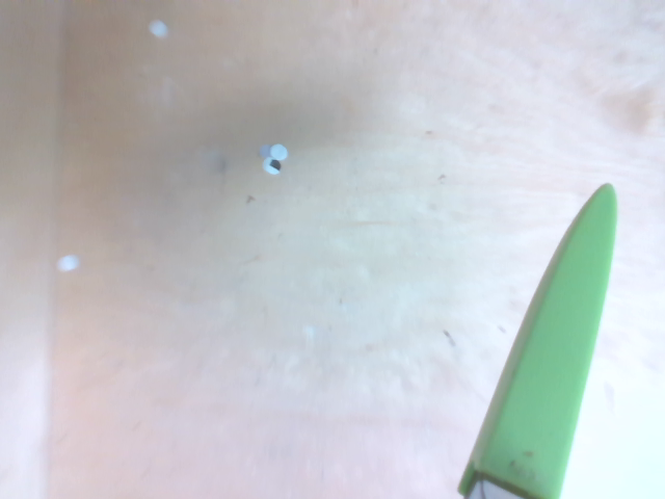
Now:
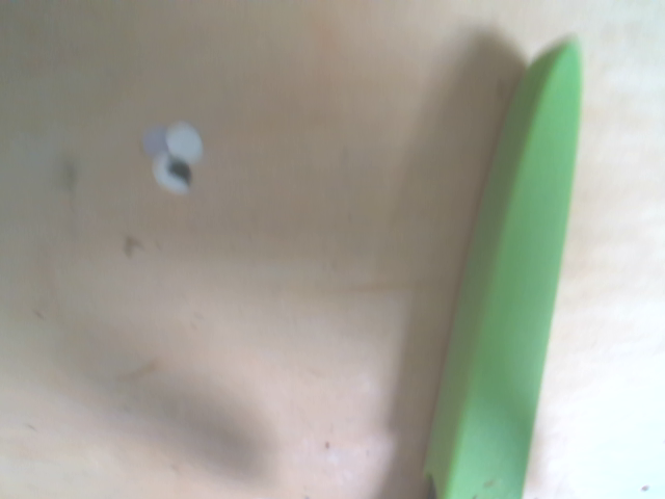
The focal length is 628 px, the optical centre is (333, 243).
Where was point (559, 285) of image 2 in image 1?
[455, 226]
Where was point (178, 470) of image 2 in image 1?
[267, 311]
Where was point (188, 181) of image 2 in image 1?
[279, 169]
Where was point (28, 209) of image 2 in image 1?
[201, 180]
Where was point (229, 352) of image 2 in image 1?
[294, 254]
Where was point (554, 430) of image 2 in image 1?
[452, 297]
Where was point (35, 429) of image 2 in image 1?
[197, 289]
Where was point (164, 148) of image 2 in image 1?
[269, 153]
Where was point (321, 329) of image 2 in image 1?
[340, 244]
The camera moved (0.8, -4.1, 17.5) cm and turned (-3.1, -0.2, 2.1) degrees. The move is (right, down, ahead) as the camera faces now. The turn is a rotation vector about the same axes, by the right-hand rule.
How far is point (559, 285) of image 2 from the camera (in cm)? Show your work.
Same point in image 1: (455, 226)
Lens distortion: small
Without the rotation = (455, 226) rotated by (3.1, 0.2, -2.1) degrees = (456, 187)
Shift in x = 456 − 559 = -103 px
Pixels from centre = 456 − 333 = 123 px
Depth = (focal length × move right − pixels from centre × move ahead) ÷ shift = (628 × 0.8 − 123 × 17.5) ÷ (-103) = (502.4 − 2152.5) ÷ (-103) = -1650.1 ÷ (-103) = 16.0 cm
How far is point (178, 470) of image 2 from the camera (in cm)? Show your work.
Same point in image 1: (267, 311)
Lens distortion: small
Without the rotation = (267, 311) rotated by (3.1, 0.2, -2.1) degrees = (271, 279)
Shift in y = 279 − 470 = -191 px
Pixels from centre = 279 − 243 = 36 px
Depth = (focal length × move down − pixels from centre × move ahead) ÷ shift = (628 × (-4.1) − 36 × 17.5) ÷ (-191) = (-2574.8 − 630) ÷ (-191) = -3204.8 ÷ (-191) = 16.8 cm
